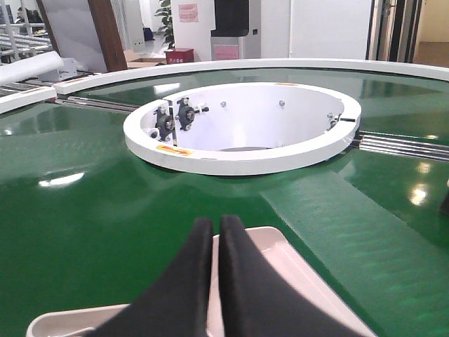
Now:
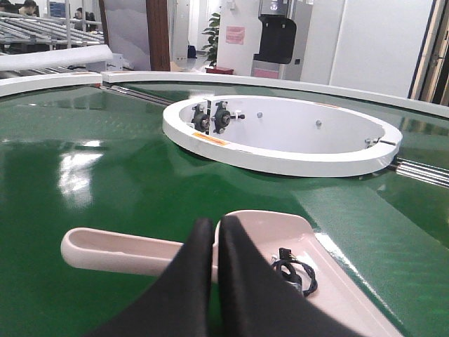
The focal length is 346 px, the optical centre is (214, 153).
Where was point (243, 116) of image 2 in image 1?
[207, 109]
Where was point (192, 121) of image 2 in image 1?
[156, 125]
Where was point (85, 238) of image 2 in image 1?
[51, 321]
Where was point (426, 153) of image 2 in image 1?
[386, 120]
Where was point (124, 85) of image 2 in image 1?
[80, 94]
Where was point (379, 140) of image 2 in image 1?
[340, 118]
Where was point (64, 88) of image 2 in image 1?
[17, 110]
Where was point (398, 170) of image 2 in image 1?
[360, 145]
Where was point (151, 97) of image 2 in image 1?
[110, 103]
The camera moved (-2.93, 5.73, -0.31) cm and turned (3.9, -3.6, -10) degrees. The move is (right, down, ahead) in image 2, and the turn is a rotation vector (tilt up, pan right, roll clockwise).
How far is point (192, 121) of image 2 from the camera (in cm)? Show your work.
Same point in image 1: (156, 125)
Lens distortion: small
Without the rotation = (156, 125) rotated by (-3.9, 3.6, 10) degrees = (182, 141)
Parallax in y = 141 − 121 = 20 px
Pixels from centre = 141 − 153 = -12 px
Depth = (focal length × move down − pixels from centre × move ahead) / parallax = (346 × 5.73 − (-12) × (-0.31)) / 20 = (1982.58 − 3.72) / 20 = 1978.86 / 20 = 98.9 cm
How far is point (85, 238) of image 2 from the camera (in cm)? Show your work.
Same point in image 1: (51, 321)
Lens distortion: small
Without the rotation = (51, 321) rotated by (-3.9, 3.6, 10) degrees = (43, 316)
Parallax in y = 316 − 238 = 78 px
Pixels from centre = 316 − 153 = 163 px
Depth = (focal length × move down − pixels from centre × move ahead) / parallax = (346 × 5.73 − 163 × (-0.31)) / 78 = (1982.58 − (-50.53)) / 78 = 2033.11 / 78 = 26.1 cm
